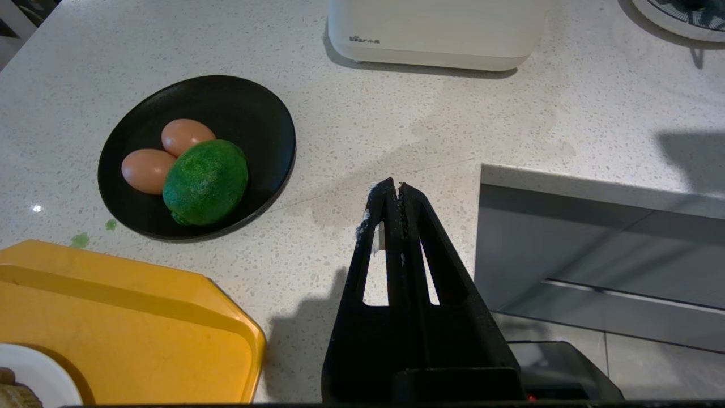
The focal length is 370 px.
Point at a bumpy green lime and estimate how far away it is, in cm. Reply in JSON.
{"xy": [205, 181], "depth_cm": 31.8}
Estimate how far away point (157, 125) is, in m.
0.42
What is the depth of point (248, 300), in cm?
33.6
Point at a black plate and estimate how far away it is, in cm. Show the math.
Pixel: (249, 114)
Endpoints: (99, 158), (294, 158)
Apparent span = 294 − 99 = 195 px
Physical span ≈ 20.8 cm
Distance from the camera = focal length × physical span ÷ apparent span = 370 × 20.8 ÷ 195 = 39.5 cm
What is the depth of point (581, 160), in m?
0.40
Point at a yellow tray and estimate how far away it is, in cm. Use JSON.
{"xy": [114, 317], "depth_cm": 33.0}
